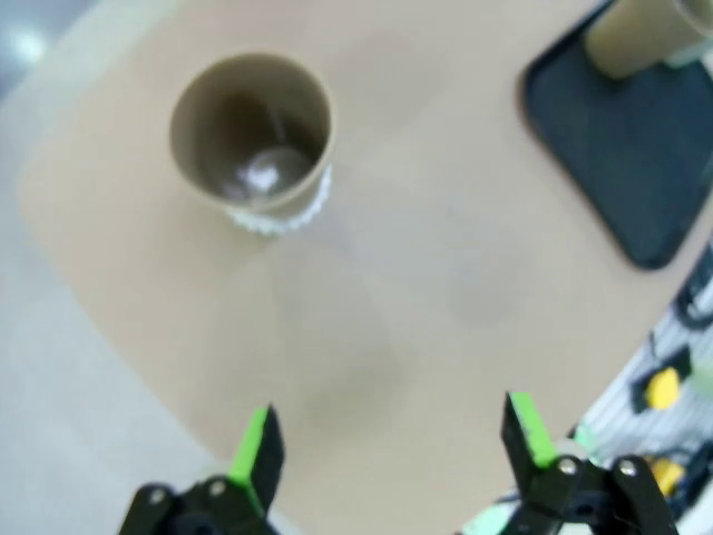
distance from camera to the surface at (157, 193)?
Roughly 33.3 centimetres.
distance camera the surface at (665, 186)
Roughly 36.7 centimetres.
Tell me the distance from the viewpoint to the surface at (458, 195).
Roughly 35.1 centimetres.
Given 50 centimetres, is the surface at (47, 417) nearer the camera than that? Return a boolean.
False
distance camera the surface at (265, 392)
Roughly 34.4 centimetres.
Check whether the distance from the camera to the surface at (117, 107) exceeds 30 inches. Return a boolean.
False
